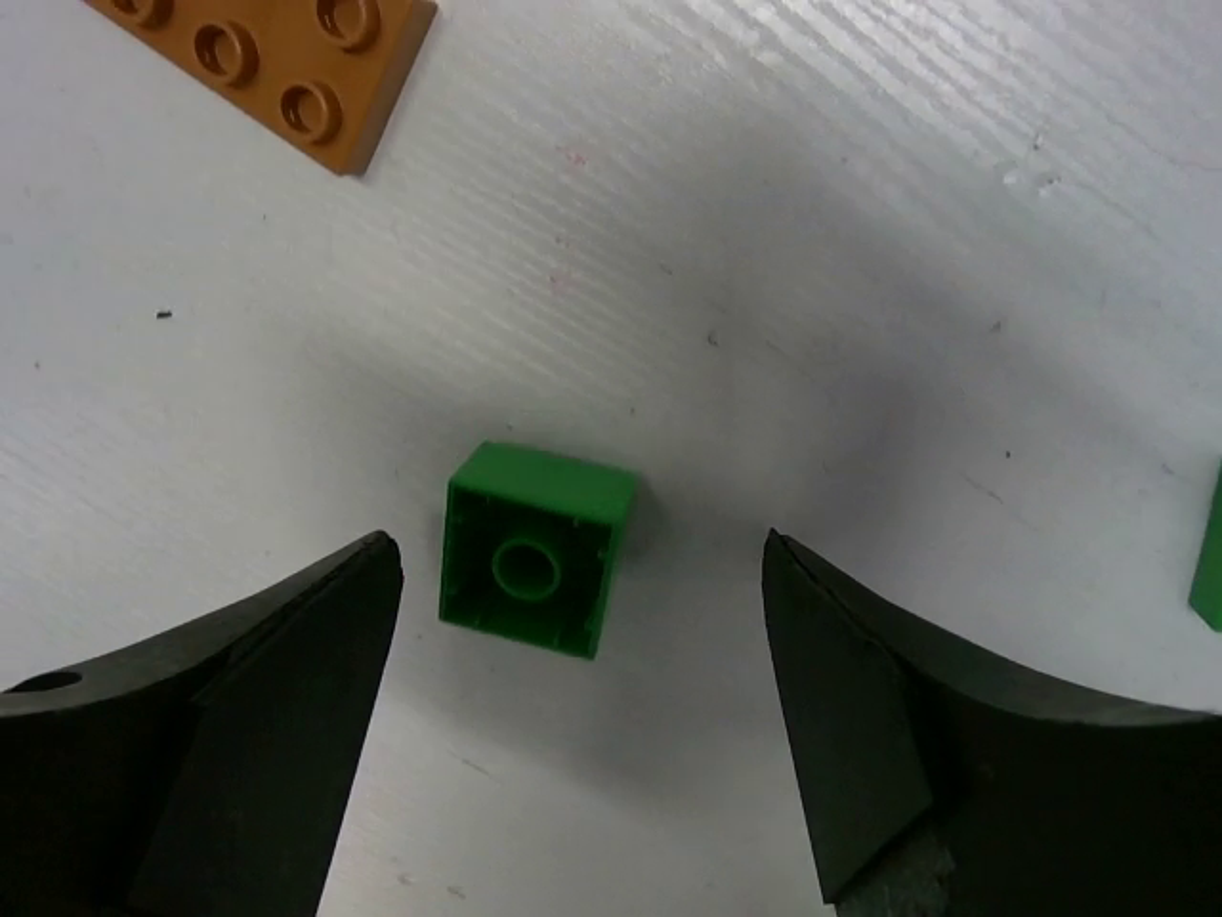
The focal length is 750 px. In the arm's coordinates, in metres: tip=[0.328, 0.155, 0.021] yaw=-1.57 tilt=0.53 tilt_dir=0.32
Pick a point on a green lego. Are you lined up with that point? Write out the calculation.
Green lego: pixel (537, 520)
Where the gripper would land: (580, 552)
Error right in the picture ≈ -0.007 m
Error up in the picture ≈ 0.010 m
Picture right, in the arm's axes = (cos(yaw), sin(yaw)) = (cos(-1.57), sin(-1.57)) = (0.001, -1.000)
Picture up, in the arm's axes = (-sin(yaw), cos(yaw)) = (1.000, 0.001)
Move = error right * picture right + error up * picture up = -0.007 * (0.001, -1.000) + 0.010 * (1.000, 0.001) = (0.010, 0.007) m
Goal = tip + move = (0.328, 0.155) + (0.010, 0.007) = (0.338, 0.162) m
Length of the move = sqrt(0.010^2 + 0.007^2) = 0.012 m
Lined up (within 0.02 m)? 0.012 < 0.02, so yes
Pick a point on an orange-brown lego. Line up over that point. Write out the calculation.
Orange-brown lego: pixel (316, 67)
Where the gripper would land: (580, 552)
Error right in the picture ≈ -0.043 m
Error up in the picture ≈ 0.087 m
Picture right, in the arm's axes = (cos(yaw), sin(yaw)) = (cos(-1.57), sin(-1.57)) = (0.001, -1.000)
Picture up, in the arm's axes = (-sin(yaw), cos(yaw)) = (1.000, 0.001)
Move = error right * picture right + error up * picture up = -0.043 * (0.001, -1.000) + 0.087 * (1.000, 0.001) = (0.087, 0.043) m
Goal = tip + move = (0.328, 0.155) + (0.087, 0.043) = (0.415, 0.198) m
Length of the move = sqrt(0.087^2 + 0.043^2) = 0.097 m
Lined up already (within 0.02 m)? 0.097 >= 0.02, so no
